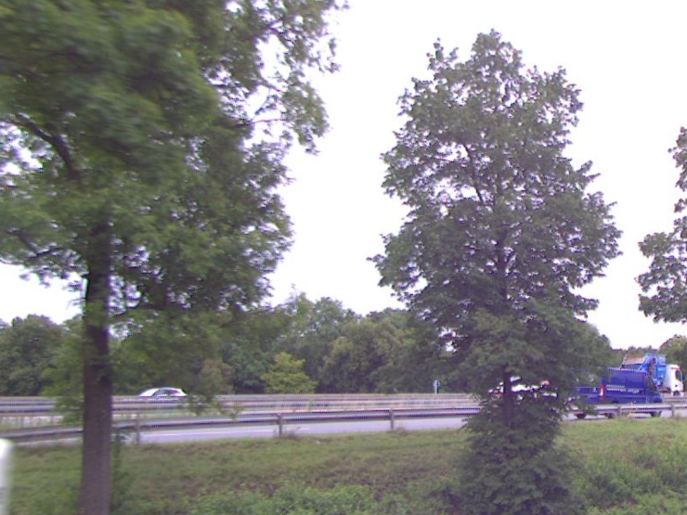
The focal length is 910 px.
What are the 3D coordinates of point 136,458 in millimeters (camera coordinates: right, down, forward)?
(-4614, 4437, 21666)

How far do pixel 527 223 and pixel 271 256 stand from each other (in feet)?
23.7

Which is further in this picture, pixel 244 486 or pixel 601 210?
pixel 601 210

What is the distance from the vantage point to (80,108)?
5.99m

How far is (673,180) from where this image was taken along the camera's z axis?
26.6 meters

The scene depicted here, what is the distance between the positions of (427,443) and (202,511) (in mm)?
8928

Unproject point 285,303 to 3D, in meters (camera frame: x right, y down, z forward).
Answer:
(-1.06, 0.88, 18.04)

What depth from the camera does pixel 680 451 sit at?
31.4 meters

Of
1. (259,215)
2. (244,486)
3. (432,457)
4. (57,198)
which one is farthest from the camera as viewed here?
(432,457)

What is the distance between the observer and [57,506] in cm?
1697

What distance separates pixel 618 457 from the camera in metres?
28.8

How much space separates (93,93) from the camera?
5.73m

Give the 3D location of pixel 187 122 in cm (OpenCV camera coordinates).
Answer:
(-101, -85, 655)

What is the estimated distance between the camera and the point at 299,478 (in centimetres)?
2263

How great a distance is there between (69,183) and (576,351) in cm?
1192

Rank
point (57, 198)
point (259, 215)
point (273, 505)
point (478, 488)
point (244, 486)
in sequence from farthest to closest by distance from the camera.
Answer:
point (478, 488)
point (244, 486)
point (273, 505)
point (259, 215)
point (57, 198)

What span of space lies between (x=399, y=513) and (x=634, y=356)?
4632 cm

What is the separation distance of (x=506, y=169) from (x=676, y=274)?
7.42 metres

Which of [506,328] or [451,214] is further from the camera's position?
[451,214]

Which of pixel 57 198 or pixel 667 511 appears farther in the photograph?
pixel 667 511

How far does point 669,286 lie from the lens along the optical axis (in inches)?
1045

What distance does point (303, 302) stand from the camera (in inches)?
701

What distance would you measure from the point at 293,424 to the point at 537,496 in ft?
23.6
